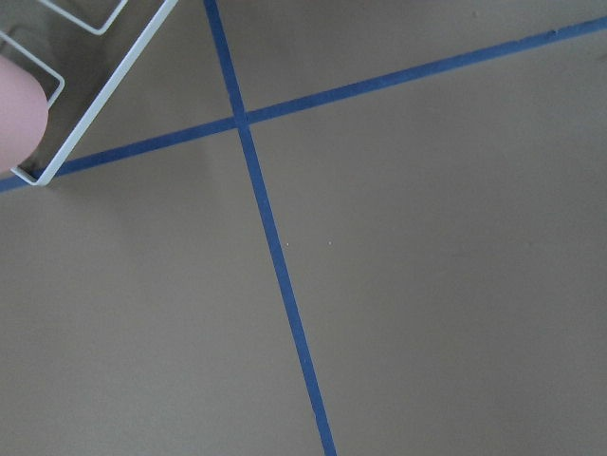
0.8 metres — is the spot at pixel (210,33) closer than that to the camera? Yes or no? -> Yes
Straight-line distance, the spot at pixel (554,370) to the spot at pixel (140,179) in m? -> ~0.384 metres
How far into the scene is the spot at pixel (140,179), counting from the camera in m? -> ~0.362 metres
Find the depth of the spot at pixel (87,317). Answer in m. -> ~0.368 metres
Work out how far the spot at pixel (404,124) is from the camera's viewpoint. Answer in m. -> ~0.362 metres
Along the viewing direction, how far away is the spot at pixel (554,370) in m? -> ~0.377 metres
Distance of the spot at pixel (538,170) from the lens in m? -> ~0.365 metres
